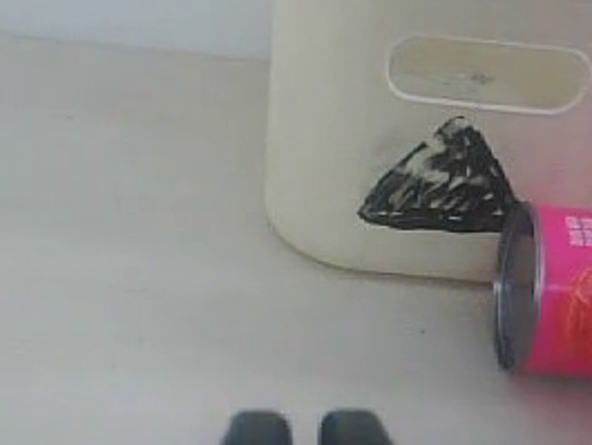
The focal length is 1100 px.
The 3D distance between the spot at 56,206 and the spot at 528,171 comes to 216mm.
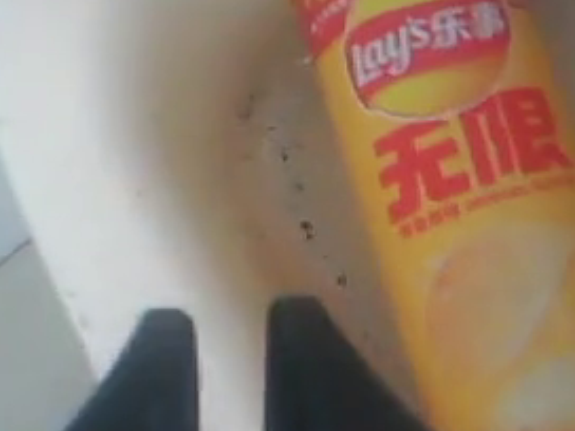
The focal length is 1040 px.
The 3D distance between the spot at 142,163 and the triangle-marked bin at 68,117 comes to 34mm.
